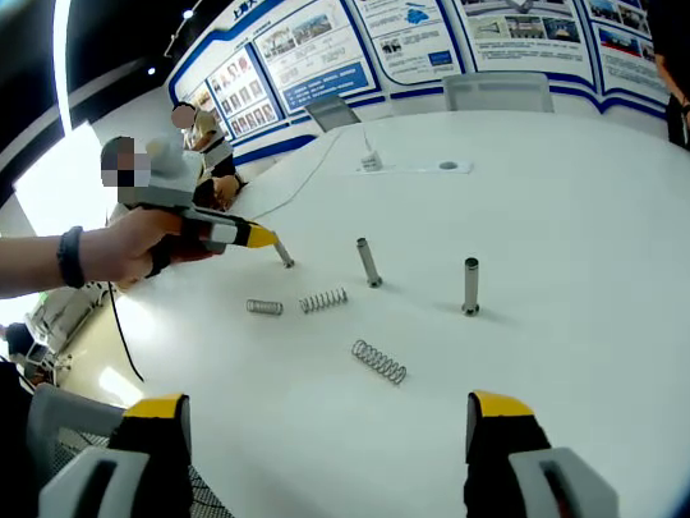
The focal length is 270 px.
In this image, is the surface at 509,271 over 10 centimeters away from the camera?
yes
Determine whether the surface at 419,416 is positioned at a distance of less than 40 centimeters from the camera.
yes
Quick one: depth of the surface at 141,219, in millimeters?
200 millimeters
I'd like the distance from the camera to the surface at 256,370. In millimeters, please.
247 millimeters
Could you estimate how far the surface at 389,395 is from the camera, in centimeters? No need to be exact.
19 centimeters
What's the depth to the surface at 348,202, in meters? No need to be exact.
0.48 meters
